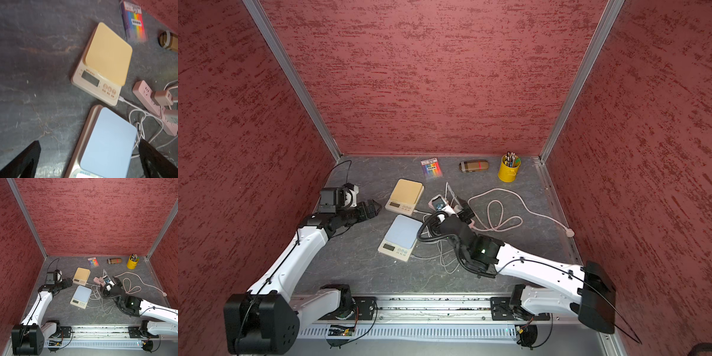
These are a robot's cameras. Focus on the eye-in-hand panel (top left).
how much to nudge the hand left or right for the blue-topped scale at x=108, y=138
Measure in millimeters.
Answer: right: 44mm
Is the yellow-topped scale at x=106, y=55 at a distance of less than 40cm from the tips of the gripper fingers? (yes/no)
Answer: yes
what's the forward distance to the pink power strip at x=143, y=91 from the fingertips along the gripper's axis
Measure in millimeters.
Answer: 210mm
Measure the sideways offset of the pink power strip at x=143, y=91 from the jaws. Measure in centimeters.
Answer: right: 16.9cm
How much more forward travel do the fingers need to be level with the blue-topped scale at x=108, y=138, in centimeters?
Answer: 9.3cm
